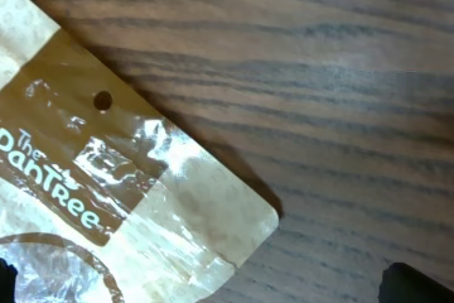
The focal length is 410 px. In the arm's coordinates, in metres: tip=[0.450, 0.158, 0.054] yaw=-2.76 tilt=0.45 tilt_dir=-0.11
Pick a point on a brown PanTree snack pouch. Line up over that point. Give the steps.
Brown PanTree snack pouch: pixel (64, 184)
Going straight down, the gripper lands at: (273, 195)
Offset right in the picture ≈ -0.076 m
Offset up in the picture ≈ 0.000 m
Picture right, in the arm's axes = (cos(yaw), sin(yaw)) = (cos(-2.76), sin(-2.76)) = (-0.928, -0.372)
Picture up, in the arm's axes = (-sin(yaw), cos(yaw)) = (0.372, -0.928)
Move = offset right * picture right + offset up * picture up = -0.076 * (-0.928, -0.372) + 0.000 * (0.372, -0.928) = (0.071, 0.028) m
Goal = tip + move = (0.450, 0.158) + (0.071, 0.028) = (0.521, 0.186) m
Distance to move = sqrt(0.071^2 + 0.028^2) = 0.076 m
Lined up before the move (within 0.02 m)? 0.076 >= 0.02, so no
